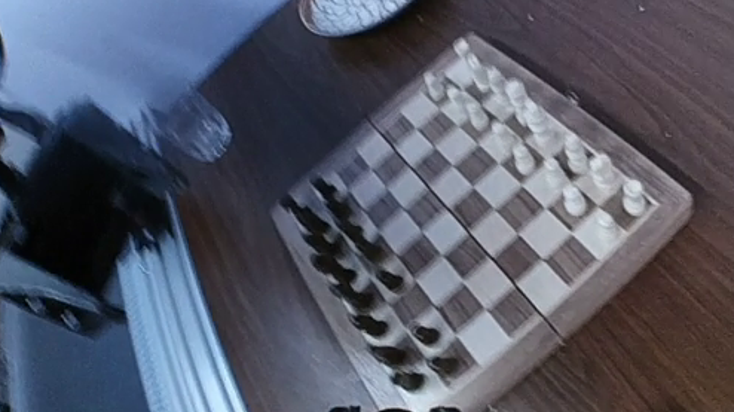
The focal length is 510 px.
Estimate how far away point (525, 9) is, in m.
0.531
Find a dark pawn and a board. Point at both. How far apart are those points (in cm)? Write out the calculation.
Dark pawn: at (410, 381), depth ≈ 35.9 cm
Board: at (502, 271), depth ≈ 37.4 cm
Difference across the image ≈ 10.9 cm
Depth difference = 37.4 − 35.9 = 1.5 cm
Straight-line distance = √(difference across the image² + depth difference²) = √(10.9² + 1.5²) = 11.0 cm
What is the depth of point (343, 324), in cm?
41.8
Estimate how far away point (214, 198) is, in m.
0.626
